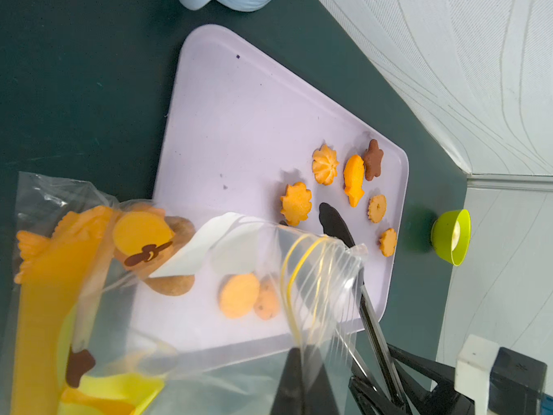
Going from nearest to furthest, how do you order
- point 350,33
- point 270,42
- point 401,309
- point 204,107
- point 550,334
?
point 204,107 < point 270,42 < point 350,33 < point 401,309 < point 550,334

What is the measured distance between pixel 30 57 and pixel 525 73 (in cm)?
48.6

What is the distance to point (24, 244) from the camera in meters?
0.170

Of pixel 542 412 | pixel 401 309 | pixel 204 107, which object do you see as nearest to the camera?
pixel 542 412

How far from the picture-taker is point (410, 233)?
497mm

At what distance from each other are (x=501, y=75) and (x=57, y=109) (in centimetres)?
47.0

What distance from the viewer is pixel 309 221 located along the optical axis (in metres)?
0.322

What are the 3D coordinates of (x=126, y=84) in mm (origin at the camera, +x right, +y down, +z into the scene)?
(-102, -79, 201)

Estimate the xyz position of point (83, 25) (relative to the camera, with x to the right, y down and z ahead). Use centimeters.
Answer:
(-11.9, -10.6, 18.4)

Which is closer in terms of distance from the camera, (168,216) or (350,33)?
(168,216)

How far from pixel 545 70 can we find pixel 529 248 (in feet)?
1.571

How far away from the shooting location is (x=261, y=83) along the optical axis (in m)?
0.264

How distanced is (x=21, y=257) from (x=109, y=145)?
79 millimetres

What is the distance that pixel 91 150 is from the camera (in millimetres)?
193

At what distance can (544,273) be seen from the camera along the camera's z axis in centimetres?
57.5

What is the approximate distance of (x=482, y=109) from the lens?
0.422 meters

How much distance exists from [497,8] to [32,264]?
42.2 cm

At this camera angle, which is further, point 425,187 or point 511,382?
point 425,187

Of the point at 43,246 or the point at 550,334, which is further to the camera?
the point at 550,334

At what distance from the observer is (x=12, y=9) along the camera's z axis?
166 millimetres

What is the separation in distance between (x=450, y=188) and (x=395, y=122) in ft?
0.958

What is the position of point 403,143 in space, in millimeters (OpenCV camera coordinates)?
(216, -101, 448)

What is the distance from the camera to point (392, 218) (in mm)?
443
